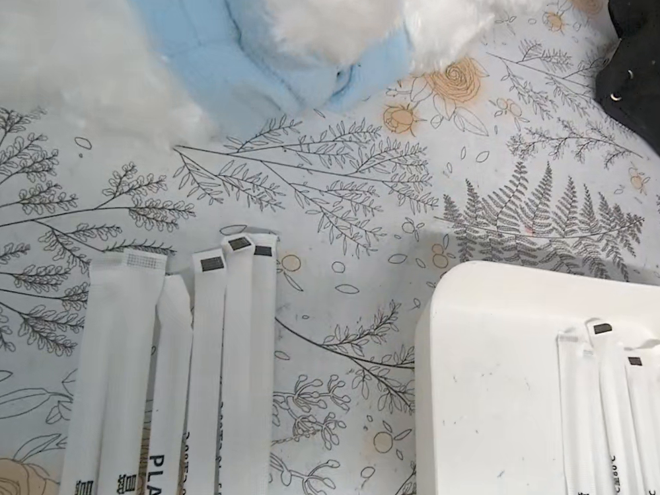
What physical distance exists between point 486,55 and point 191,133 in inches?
8.17

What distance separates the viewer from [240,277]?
8.10 inches

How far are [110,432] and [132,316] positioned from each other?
41 mm

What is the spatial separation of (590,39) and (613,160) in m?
0.103

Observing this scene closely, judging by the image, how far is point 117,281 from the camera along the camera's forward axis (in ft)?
0.657

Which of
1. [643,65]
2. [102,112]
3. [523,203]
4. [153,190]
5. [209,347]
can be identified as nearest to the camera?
[102,112]

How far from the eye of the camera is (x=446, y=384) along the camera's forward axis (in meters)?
0.208

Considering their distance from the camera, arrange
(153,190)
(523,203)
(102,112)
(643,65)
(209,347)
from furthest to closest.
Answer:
(643,65) > (523,203) > (153,190) > (209,347) > (102,112)

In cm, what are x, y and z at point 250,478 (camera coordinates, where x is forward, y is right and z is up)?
(18.1, -3.0, -8.6)

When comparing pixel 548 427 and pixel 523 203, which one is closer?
pixel 548 427

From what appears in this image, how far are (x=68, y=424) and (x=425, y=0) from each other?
20.7 centimetres

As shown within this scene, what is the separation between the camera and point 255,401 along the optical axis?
0.192 metres

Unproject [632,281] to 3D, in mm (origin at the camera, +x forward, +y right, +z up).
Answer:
(257, 197, -20)

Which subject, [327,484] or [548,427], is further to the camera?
[548,427]

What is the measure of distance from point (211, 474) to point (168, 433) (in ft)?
0.073

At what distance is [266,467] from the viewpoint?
18.5cm

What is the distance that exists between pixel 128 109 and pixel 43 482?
12.5 centimetres

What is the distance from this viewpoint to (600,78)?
11.92 inches

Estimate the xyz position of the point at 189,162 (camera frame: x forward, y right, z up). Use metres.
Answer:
(0.230, -0.062, 0.035)

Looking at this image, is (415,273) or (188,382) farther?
(415,273)

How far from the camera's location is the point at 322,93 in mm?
202

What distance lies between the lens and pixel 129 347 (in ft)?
0.630

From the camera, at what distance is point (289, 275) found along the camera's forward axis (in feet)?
0.719
